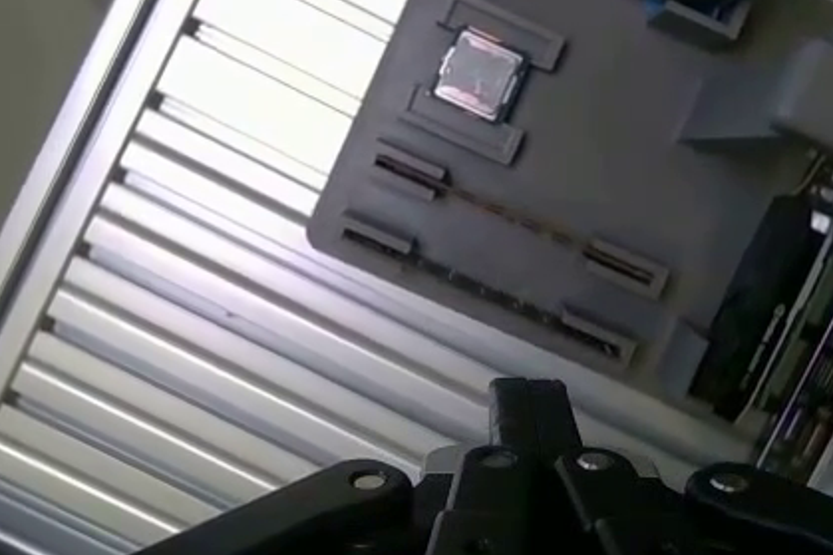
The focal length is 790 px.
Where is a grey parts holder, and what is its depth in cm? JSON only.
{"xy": [561, 221], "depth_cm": 36.7}
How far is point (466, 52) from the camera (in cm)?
35.6
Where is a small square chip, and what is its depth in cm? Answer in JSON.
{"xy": [478, 78], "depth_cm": 35.6}
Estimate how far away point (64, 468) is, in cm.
37.5
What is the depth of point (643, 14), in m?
0.37
